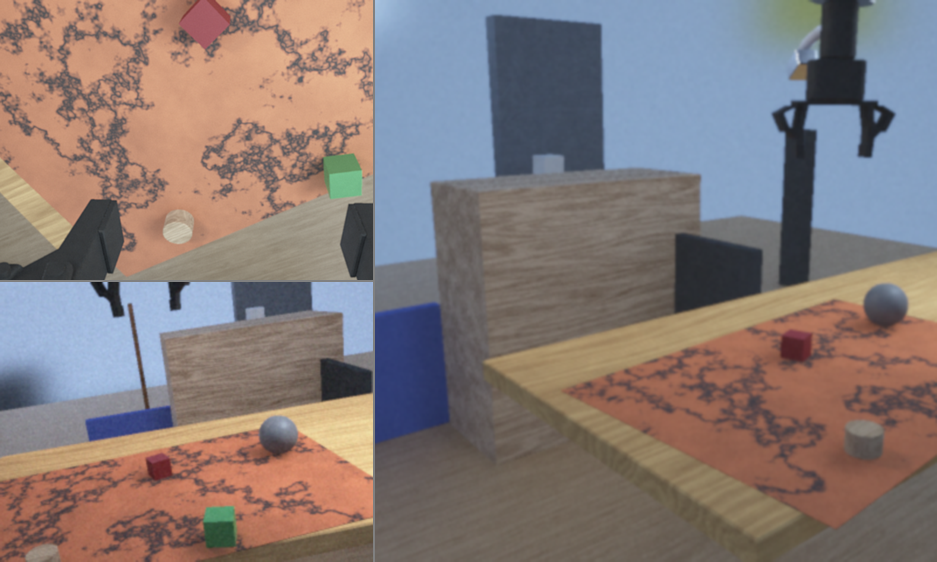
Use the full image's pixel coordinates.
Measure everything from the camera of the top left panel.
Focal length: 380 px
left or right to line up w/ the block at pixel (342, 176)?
Right
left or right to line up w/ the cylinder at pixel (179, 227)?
Left
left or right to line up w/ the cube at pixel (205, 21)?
Left
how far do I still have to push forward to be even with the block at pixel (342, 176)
Around 23.2 centimetres
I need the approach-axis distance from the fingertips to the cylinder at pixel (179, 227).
Around 24.6 centimetres
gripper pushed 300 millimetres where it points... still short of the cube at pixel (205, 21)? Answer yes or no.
No
